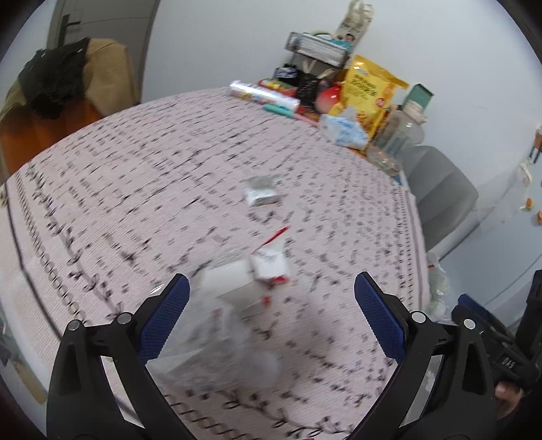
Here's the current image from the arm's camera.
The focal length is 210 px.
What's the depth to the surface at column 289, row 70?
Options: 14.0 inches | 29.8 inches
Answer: 29.8 inches
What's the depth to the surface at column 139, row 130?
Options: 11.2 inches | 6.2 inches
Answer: 11.2 inches
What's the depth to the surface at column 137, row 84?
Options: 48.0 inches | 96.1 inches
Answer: 48.0 inches
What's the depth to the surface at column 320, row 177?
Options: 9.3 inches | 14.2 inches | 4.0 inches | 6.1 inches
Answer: 14.2 inches
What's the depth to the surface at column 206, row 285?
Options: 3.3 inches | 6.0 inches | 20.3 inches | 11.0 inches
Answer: 6.0 inches
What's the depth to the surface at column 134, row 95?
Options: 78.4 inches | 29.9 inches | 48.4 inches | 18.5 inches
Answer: 18.5 inches
